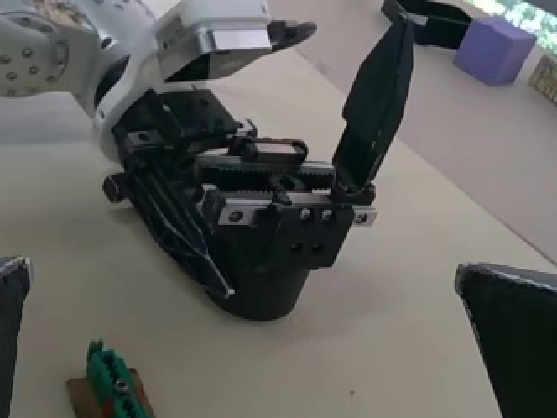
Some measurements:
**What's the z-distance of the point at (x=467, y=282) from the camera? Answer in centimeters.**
10.5

